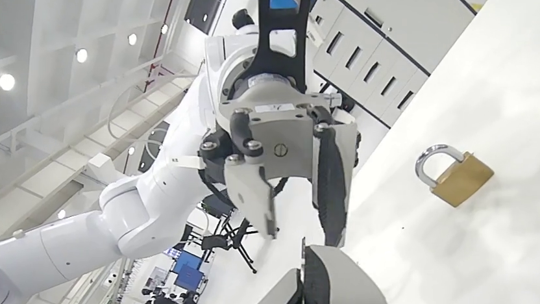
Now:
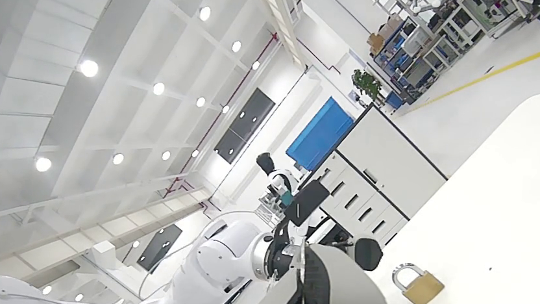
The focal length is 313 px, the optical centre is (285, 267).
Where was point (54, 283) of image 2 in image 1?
[65, 206]
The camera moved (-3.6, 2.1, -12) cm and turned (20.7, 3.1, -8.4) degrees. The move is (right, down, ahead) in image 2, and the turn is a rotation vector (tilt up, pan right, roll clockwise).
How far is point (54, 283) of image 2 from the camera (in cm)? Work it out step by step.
Match in image 1: (65, 206)
Lens distortion: too large to triangulate
Estimated depth ~ 578.7 cm
